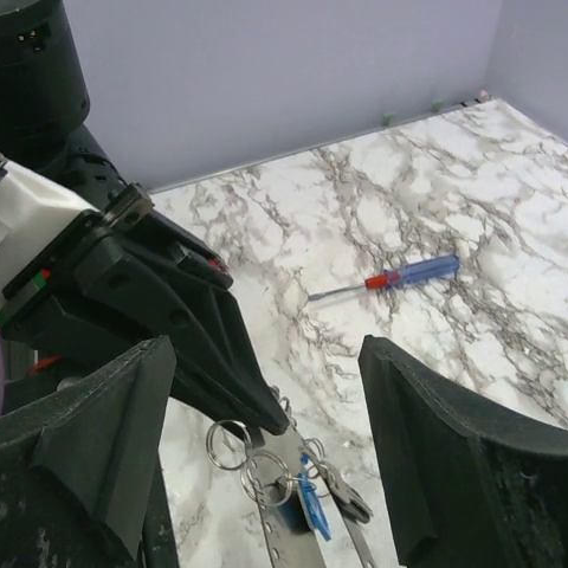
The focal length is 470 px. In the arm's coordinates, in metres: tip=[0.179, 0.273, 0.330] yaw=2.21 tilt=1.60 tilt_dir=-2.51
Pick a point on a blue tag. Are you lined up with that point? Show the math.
Blue tag: at (311, 502)
Going straight down, the gripper lands at: (282, 455)
Gap right in the image ≈ 0.012 m
Gap up in the image ≈ -0.019 m
Image right, in the arm's axes = (cos(yaw), sin(yaw)) = (cos(2.21), sin(2.21)) = (-0.597, 0.803)
Image up, in the arm's axes = (-sin(yaw), cos(yaw)) = (-0.803, -0.597)
Move = gap right × image right + gap up × image up = 0.012 × (-0.597, 0.803) + (-0.019) × (-0.803, -0.597) = (0.008, 0.021) m
New position = tip + move = (0.179, 0.273) + (0.008, 0.021) = (0.187, 0.294) m
Length of the move = √(0.008² + 0.021²) = 0.022 m
Lined up (within 0.02 m)? 0.022 ≥ 0.02, so no
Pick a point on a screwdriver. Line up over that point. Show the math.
Screwdriver: at (417, 272)
Going straight down, the gripper lands at: (282, 455)
Gap right in the image ≈ 0.151 m
Gap up in the image ≈ 0.302 m
Image right, in the arm's axes = (cos(yaw), sin(yaw)) = (cos(2.21), sin(2.21)) = (-0.597, 0.803)
Image up, in the arm's axes = (-sin(yaw), cos(yaw)) = (-0.803, -0.597)
Move = gap right × image right + gap up × image up = 0.151 × (-0.597, 0.803) + 0.302 × (-0.803, -0.597) = (-0.333, -0.059) m
New position = tip + move = (0.179, 0.273) + (-0.333, -0.059) = (-0.154, 0.214) m
Length of the move = √((-0.333)² + (-0.059)²) = 0.338 m
Already lined up (within 0.02 m)? 0.338 ≥ 0.02, so no
